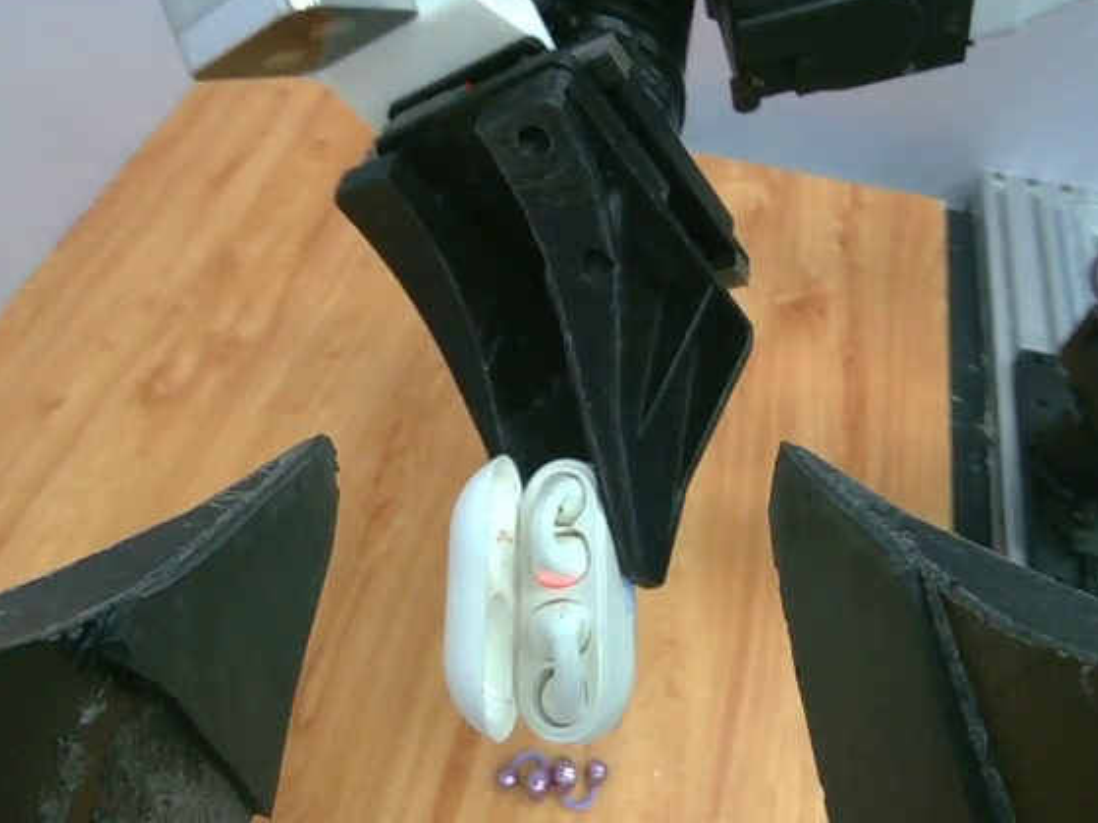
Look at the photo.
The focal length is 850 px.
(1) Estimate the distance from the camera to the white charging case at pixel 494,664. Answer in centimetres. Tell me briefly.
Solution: Maybe 19.4 cm.
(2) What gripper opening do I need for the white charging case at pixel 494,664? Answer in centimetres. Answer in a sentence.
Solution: I'd put it at 4.5 cm.
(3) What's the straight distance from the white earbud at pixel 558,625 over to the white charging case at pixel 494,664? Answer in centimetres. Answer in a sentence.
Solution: That's roughly 1.7 cm.
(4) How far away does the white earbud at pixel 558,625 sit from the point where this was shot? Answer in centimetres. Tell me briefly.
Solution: About 19.5 cm.
